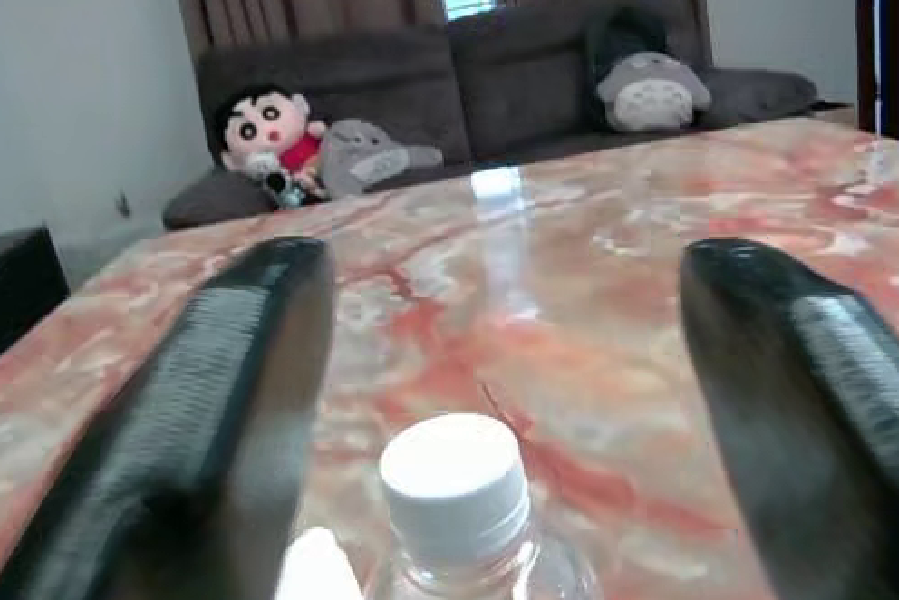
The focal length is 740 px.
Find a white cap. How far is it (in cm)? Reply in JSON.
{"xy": [454, 468], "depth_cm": 14.3}
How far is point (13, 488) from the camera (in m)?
0.424
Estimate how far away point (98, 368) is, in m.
0.563
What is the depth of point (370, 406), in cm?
43.9
